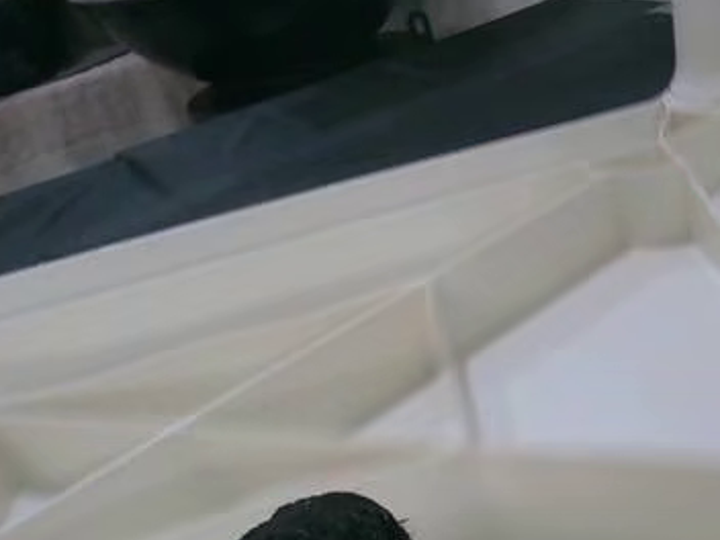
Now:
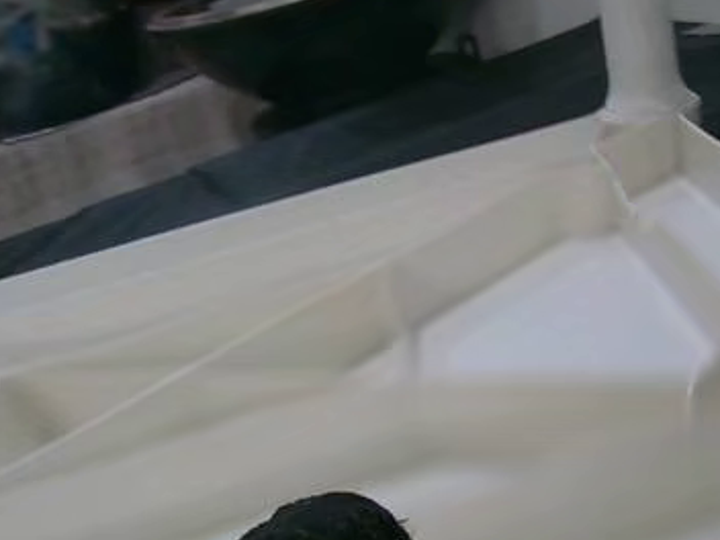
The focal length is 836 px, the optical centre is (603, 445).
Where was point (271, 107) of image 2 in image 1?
[208, 87]
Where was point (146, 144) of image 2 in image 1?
[75, 125]
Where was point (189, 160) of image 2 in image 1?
[122, 143]
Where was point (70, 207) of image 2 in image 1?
out of view
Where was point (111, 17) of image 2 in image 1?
out of view
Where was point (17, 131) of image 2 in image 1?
out of view
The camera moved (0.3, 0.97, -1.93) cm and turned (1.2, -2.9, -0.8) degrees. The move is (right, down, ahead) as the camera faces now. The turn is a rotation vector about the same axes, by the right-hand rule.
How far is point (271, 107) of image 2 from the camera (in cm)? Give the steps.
In image 1: (208, 87)
Lens distortion: small
Corrected for the turn = (208, 87) rotated by (-1.2, 2.9, 0.8) degrees = (266, 110)
Shift in x = 266 − 271 = -5 px, too small to triangulate
Depth ≈ 86.0 cm
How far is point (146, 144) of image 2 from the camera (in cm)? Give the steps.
In image 1: (75, 125)
Lens distortion: too large to triangulate
Depth ≈ 98.2 cm
